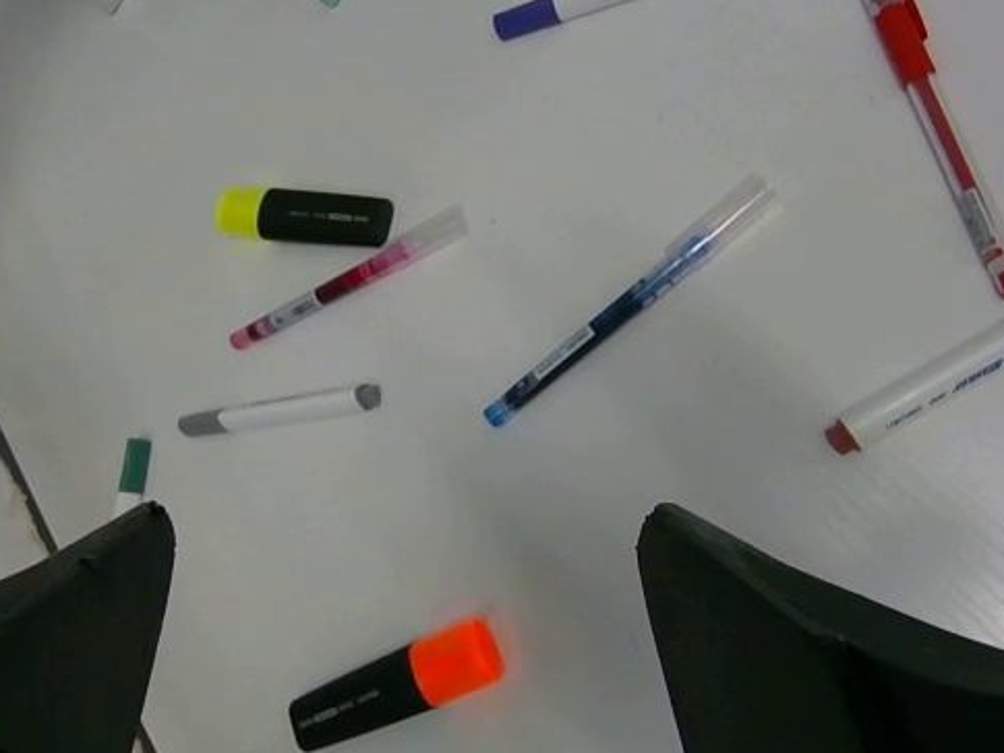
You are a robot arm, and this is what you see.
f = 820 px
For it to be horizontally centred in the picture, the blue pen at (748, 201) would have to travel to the left.
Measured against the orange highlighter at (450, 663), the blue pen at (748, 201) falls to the right in the image.
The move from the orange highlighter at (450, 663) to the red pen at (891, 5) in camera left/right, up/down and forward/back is 156 mm to the right, 245 mm up and 37 mm back.
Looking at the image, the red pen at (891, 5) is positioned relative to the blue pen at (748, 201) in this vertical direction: up.
